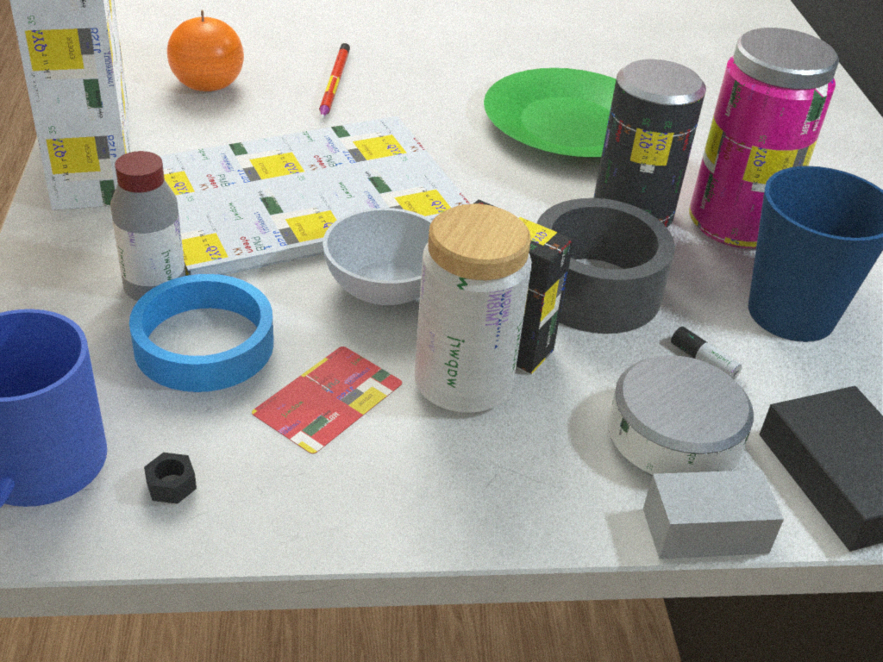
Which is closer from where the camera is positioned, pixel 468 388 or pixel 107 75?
pixel 468 388

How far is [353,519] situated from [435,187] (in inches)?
13.22

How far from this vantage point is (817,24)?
1.16 m

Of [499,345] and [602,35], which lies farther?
[602,35]

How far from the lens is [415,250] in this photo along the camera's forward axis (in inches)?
31.01

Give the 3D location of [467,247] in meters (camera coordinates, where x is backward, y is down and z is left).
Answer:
(-0.610, -0.047, -0.015)

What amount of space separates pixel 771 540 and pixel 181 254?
0.43 meters

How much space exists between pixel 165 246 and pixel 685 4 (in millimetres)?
731

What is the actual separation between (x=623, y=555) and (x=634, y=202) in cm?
31.8

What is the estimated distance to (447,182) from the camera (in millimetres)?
865

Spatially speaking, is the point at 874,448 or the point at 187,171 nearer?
the point at 874,448

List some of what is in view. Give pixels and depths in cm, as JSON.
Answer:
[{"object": "plate", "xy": [554, 109], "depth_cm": 98.6}, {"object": "card", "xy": [327, 399], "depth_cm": 68.2}]

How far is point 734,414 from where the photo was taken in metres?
0.65

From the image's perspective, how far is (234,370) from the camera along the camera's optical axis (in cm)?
67.9

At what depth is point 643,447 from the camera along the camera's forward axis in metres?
0.64

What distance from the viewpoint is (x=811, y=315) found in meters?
0.74

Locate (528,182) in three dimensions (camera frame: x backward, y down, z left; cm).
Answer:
(-89.5, -12.4, -7.2)

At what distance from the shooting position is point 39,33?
0.73 metres
